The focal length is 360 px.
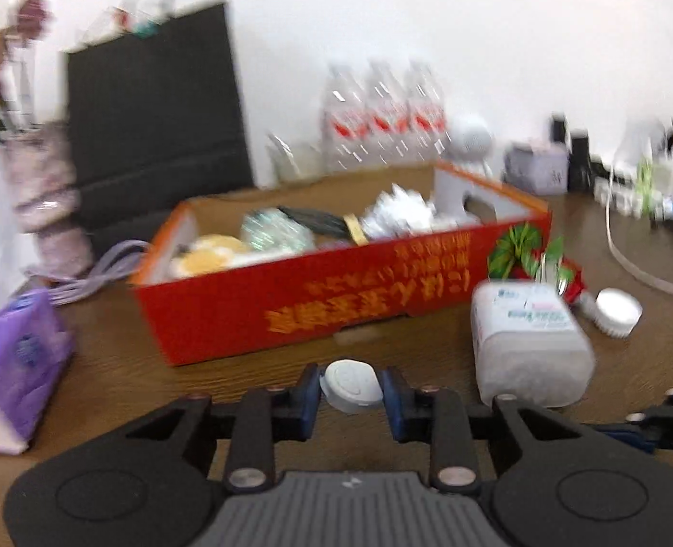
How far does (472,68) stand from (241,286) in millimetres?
546

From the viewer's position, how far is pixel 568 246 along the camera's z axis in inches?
13.75

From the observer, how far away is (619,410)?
15.4 cm

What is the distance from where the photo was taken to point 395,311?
264 mm

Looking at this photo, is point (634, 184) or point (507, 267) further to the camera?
point (634, 184)

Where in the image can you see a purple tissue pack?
(15, 362)

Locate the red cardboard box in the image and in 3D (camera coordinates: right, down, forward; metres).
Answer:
(307, 300), at (-0.020, 0.018, 0.242)

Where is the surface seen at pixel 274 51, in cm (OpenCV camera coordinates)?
(-9.8, -33.5, 46.1)

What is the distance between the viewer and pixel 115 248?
0.388m

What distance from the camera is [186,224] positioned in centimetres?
37.4

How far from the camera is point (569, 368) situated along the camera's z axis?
0.161 meters

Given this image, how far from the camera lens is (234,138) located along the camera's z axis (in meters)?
0.409

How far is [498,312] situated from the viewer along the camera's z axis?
0.628 ft

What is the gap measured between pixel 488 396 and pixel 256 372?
151 millimetres

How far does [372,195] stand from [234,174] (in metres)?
0.179

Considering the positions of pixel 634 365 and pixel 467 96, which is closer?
pixel 634 365

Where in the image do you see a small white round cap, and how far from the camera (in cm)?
[353,385], 13.0 cm

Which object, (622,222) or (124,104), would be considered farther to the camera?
(622,222)

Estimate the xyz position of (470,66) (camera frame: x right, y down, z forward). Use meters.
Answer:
(0.225, -0.357, 0.510)

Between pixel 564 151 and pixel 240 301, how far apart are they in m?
0.609
